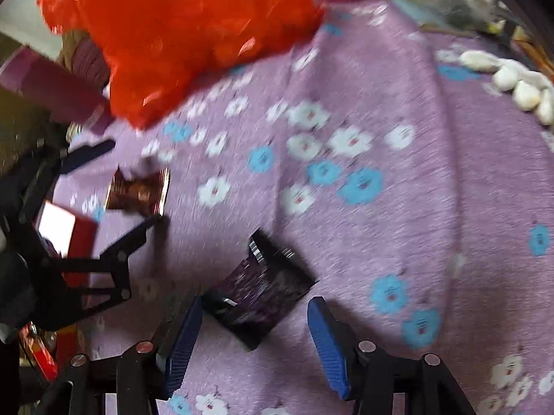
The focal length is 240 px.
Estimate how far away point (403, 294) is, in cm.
10.2
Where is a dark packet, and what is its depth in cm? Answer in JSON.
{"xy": [268, 281], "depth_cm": 12.5}
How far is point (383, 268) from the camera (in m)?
0.111
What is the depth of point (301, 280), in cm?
12.4
